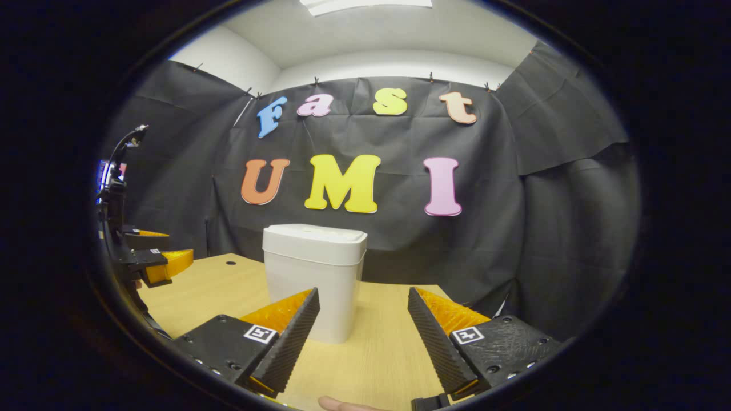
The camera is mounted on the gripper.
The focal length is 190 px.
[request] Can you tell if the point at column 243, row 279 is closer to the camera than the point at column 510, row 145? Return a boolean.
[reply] true
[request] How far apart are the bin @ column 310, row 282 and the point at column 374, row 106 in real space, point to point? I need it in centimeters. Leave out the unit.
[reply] 101.0
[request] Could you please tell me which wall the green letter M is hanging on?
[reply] The letter M is actually yellow.
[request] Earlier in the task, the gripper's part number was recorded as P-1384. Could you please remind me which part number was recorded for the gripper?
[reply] The gripper's part number was recorded as P-1384.
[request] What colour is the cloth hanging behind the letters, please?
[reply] The cloth is black.
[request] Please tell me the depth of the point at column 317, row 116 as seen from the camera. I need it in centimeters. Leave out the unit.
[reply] 91.1
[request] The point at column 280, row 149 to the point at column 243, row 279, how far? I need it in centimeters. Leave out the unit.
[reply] 80.5
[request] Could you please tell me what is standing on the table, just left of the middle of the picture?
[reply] It is a white plastic bin with a lid.
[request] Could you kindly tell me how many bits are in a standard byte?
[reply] Eight bits.
